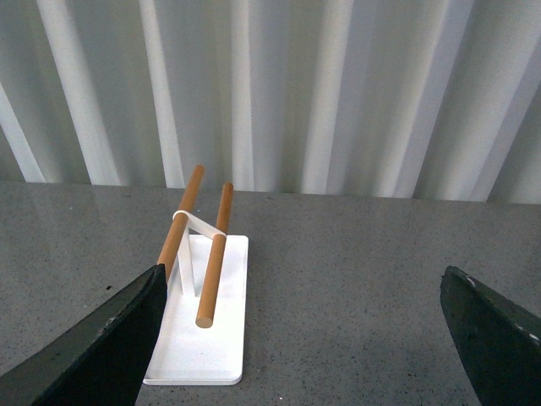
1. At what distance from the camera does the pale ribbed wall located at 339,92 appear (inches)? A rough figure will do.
23 in
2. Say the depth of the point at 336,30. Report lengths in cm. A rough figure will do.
53 cm
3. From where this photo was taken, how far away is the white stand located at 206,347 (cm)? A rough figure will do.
38 cm
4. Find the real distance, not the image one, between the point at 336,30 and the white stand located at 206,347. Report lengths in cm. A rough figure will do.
50 cm
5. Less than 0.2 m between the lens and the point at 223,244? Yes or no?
no
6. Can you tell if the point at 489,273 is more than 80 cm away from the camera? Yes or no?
no
